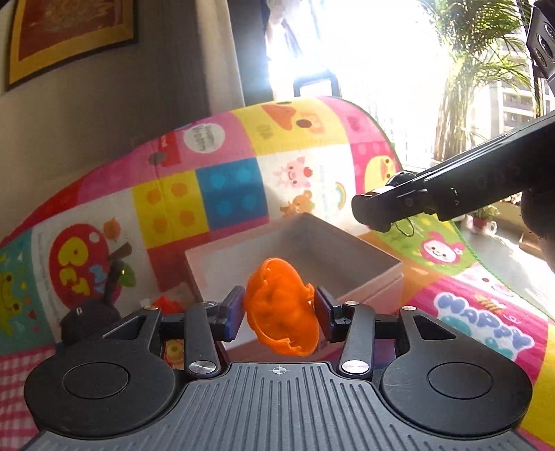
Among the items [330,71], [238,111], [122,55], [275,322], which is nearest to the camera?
[275,322]

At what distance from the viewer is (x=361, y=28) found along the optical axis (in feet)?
5.221

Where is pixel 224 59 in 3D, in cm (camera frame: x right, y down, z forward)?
(-13.7, -43.3, 55.1)

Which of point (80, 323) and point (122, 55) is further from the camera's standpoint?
point (122, 55)

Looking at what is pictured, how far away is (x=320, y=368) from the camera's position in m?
0.062

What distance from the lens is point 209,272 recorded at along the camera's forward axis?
353 millimetres

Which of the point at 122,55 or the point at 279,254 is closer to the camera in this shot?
the point at 279,254

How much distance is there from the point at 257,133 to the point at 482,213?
5.269ft

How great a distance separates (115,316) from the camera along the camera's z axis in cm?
25.2

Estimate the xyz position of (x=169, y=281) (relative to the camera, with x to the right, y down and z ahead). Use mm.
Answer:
(-158, 76, 350)

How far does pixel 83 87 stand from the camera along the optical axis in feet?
2.498

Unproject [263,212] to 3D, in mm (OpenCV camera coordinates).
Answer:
(-23, -27, 414)

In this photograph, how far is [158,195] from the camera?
1.132 feet

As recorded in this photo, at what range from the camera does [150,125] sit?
98.8 cm

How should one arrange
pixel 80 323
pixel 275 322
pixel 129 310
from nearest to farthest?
pixel 275 322 < pixel 80 323 < pixel 129 310

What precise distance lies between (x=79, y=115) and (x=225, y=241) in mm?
1035

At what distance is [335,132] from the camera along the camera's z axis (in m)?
0.474

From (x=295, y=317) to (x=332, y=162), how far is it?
393 millimetres

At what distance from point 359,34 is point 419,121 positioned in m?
0.938

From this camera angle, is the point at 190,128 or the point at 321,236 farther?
the point at 190,128

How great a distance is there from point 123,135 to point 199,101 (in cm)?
59.1

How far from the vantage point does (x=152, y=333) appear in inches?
2.96

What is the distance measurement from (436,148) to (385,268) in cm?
162.5
